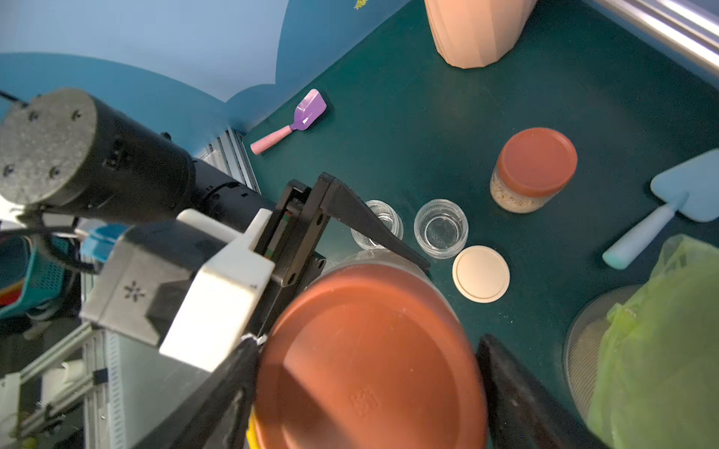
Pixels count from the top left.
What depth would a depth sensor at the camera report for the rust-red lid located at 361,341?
7.7 centimetres
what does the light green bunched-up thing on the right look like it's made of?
it looks like thin, see-through fabric or mesh.
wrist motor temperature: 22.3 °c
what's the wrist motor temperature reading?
the wrist motor is at 22.3 °c.
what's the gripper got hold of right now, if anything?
it seems to be holding a big round container with an orange-brown lid.
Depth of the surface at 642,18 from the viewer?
39.3 centimetres
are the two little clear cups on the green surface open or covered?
they're both open at the top.
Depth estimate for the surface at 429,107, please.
49.5 centimetres
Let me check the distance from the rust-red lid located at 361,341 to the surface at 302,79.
68.4 centimetres
